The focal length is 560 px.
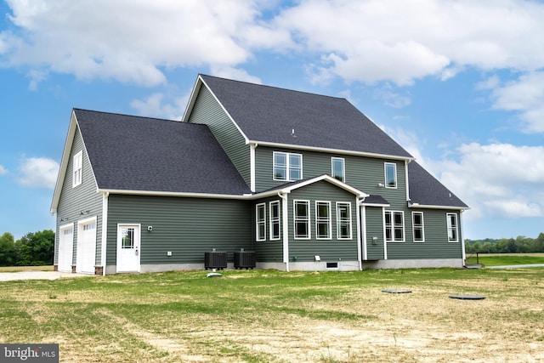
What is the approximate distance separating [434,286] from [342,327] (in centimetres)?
833

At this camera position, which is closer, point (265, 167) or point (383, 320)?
point (383, 320)

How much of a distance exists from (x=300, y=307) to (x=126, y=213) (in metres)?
13.4

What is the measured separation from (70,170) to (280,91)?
39.7 ft

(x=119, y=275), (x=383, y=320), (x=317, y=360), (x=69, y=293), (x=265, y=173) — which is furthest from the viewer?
(x=265, y=173)

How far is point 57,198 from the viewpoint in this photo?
30.5 meters

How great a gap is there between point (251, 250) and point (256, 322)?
1639 centimetres

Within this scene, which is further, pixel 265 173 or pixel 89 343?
pixel 265 173

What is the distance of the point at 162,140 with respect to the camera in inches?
1047

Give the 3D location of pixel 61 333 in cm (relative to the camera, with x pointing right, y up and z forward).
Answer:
(-297, -215, 784)

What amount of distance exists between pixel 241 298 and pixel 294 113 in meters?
18.1

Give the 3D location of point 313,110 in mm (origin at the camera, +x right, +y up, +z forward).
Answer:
(2289, 3965, 30891)

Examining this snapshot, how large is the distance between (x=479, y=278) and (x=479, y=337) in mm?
12842

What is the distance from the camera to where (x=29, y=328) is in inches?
326

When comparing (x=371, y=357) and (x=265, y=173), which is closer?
(x=371, y=357)

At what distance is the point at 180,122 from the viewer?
28.7m

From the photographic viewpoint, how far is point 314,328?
26.8ft

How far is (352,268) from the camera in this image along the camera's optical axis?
25062 mm

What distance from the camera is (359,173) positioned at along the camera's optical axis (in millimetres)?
28438

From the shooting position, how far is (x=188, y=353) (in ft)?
21.3

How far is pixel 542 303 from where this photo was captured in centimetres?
1147

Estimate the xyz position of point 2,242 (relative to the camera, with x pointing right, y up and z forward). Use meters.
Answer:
(-28.28, -6.41, 58.28)

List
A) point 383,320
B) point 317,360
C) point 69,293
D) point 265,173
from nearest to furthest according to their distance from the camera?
1. point 317,360
2. point 383,320
3. point 69,293
4. point 265,173
